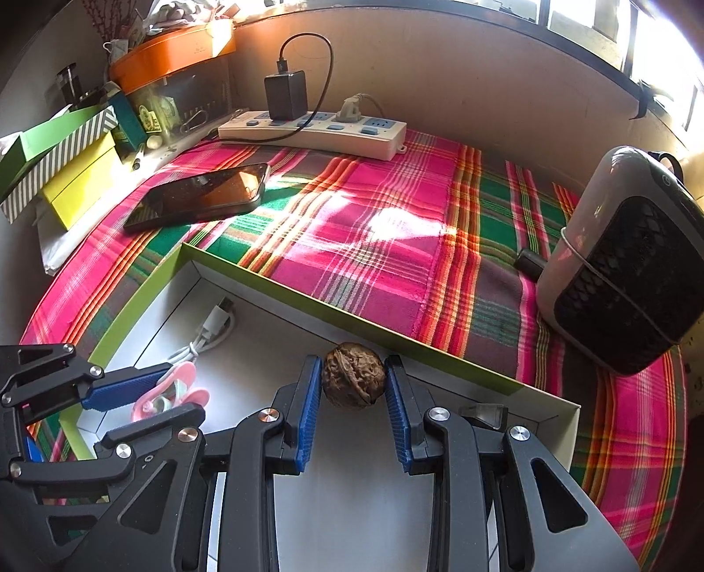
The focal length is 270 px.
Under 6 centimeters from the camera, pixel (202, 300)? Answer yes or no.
No
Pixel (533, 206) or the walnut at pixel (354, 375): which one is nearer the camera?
The walnut at pixel (354, 375)
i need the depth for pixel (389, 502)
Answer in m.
0.10 meters
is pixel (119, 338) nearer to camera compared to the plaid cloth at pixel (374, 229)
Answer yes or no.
Yes
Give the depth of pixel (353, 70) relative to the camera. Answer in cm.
31 centimeters
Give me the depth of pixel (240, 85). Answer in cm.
39 centimeters
